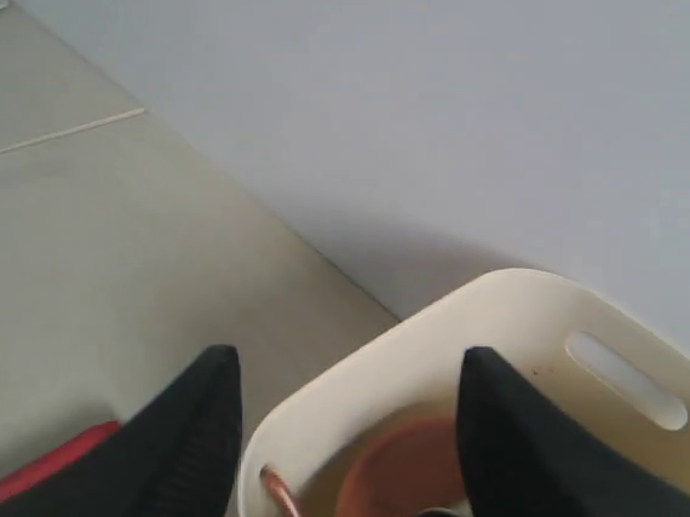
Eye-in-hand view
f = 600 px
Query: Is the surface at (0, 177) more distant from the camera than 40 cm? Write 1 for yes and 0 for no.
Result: 1
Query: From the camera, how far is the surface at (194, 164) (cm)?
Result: 63.8 cm.
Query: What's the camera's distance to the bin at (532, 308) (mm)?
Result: 381 mm.
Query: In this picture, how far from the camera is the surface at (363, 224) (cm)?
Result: 49.3 cm.
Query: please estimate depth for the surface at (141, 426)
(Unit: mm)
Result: 87 mm.
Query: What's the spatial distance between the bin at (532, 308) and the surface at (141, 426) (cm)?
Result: 33.0 cm.
